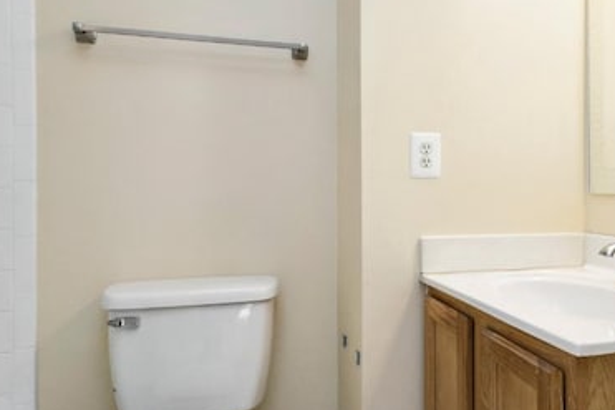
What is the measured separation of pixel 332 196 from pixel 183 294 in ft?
1.81

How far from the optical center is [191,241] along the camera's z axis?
1.46m

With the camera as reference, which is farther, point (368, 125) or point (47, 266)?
point (47, 266)

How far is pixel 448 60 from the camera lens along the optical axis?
3.98 feet

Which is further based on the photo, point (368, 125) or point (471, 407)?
point (368, 125)

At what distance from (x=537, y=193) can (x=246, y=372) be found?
100 cm

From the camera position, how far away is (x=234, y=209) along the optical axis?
1480 millimetres

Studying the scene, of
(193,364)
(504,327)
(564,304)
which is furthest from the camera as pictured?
(193,364)

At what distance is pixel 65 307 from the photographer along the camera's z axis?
142 centimetres

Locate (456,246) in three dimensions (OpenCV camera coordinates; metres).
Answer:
(0.43, 0.12, 1.21)

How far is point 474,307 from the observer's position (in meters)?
0.94

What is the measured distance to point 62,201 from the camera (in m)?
1.42

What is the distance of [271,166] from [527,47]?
88cm

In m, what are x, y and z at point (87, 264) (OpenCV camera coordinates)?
(-0.63, 0.17, 1.42)

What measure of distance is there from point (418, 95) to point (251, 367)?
2.97 feet

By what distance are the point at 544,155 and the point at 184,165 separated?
111 centimetres

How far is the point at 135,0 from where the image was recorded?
143 cm

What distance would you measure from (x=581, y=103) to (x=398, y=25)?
626 mm

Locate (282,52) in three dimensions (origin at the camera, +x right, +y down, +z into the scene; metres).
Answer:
(-0.07, -0.50, 1.48)

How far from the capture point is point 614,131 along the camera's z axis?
3.88ft

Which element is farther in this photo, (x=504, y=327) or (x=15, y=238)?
(x=15, y=238)

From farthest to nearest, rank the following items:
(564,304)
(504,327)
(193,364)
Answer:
(193,364)
(564,304)
(504,327)

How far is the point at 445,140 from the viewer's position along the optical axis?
3.99ft
